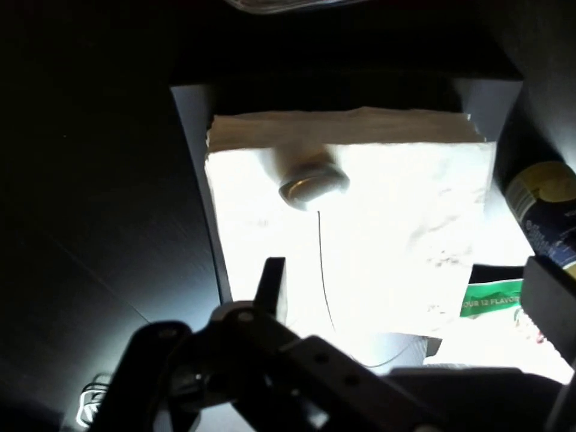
Question: Could you estimate how far point (426, 323) is from the camera in millimeters?
Answer: Approx. 324 mm.

Question: Work out how much farther point (47, 237) lies from the camera than point (415, 240) does. (Unit: millimeters)
Answer: Approx. 135 mm.

Question: How far back from the lens is point (453, 317) in millimeters?
Answer: Approx. 315 mm.

Question: How much distance separates the camera from point (526, 64) in millimeters?
Answer: Approx. 293 mm.

Question: From where the camera is, is point (21, 404) the more distant one compared to point (174, 335)?
Answer: Yes.

